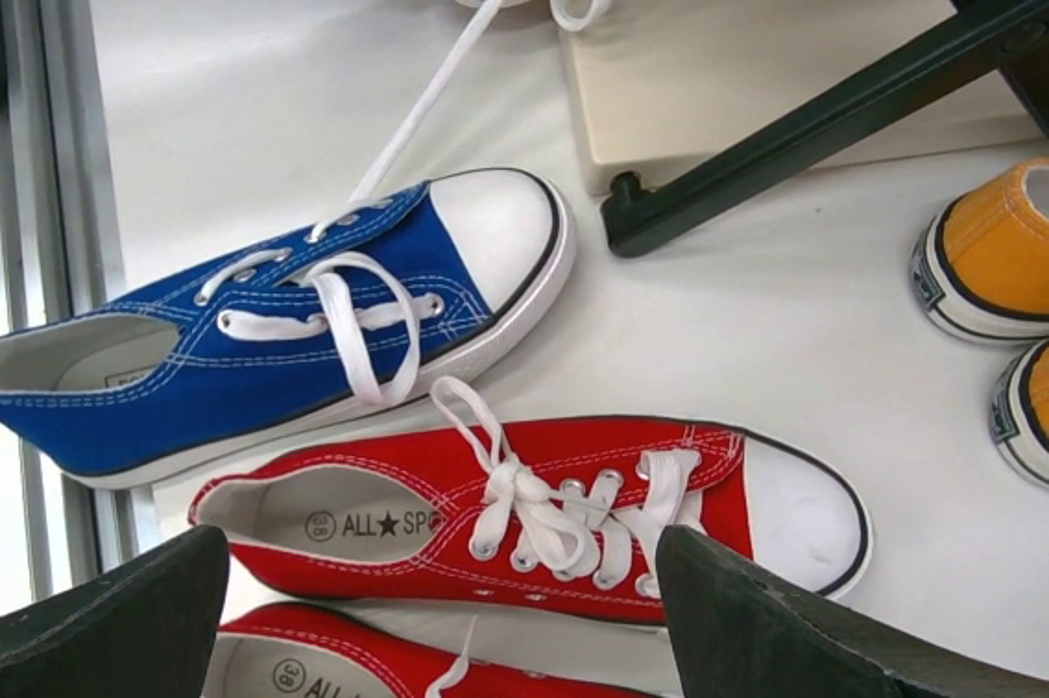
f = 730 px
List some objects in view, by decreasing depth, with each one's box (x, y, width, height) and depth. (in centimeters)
- orange sneaker: [992, 342, 57, 144], 29.0 cm
- orange sneaker: [912, 157, 137, 186], 28.8 cm
- red canvas sneaker: [190, 379, 680, 243], 23.9 cm

